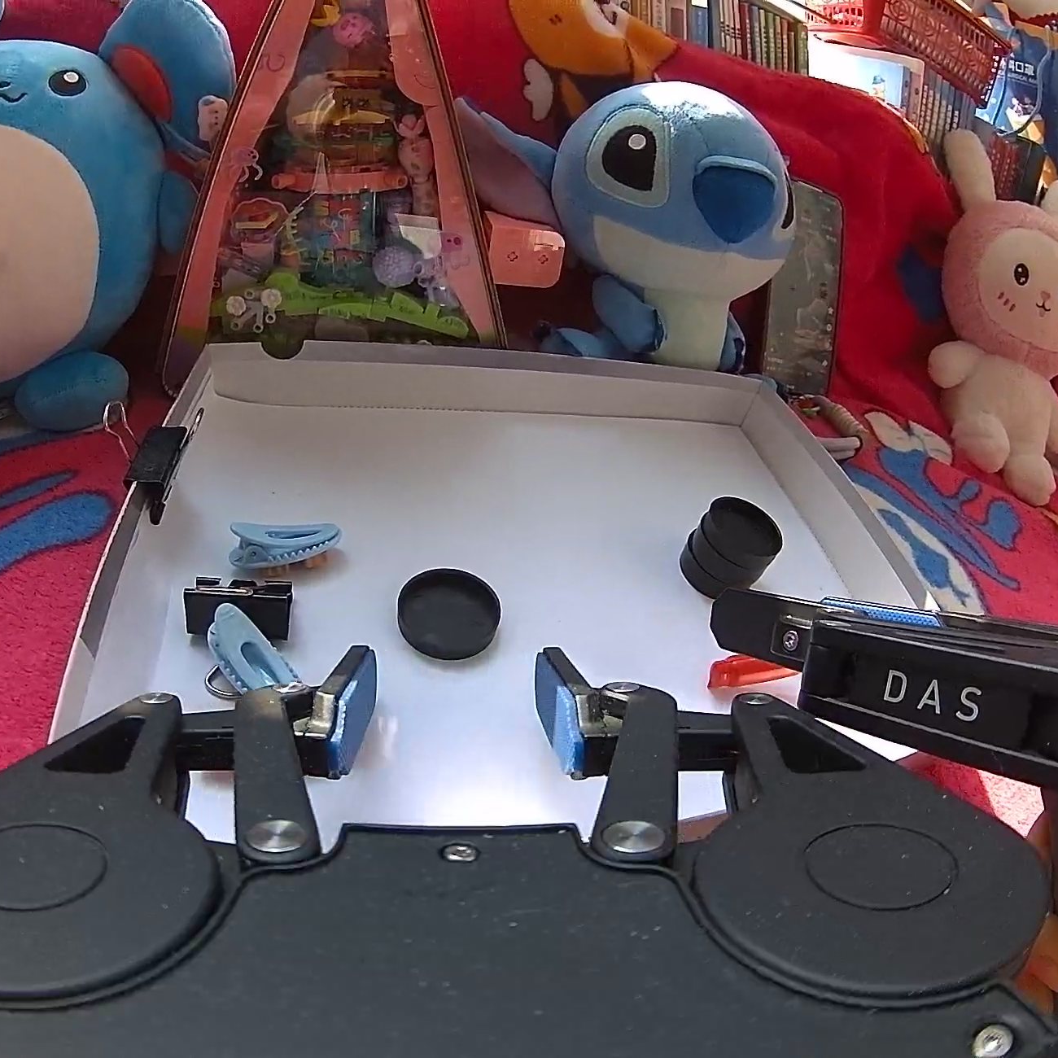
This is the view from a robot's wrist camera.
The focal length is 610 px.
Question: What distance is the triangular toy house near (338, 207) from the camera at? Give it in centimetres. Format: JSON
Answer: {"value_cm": 25.5}

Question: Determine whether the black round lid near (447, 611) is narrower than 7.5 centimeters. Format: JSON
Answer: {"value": true}

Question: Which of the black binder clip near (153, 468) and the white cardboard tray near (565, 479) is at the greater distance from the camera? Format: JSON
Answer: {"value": "white cardboard tray"}

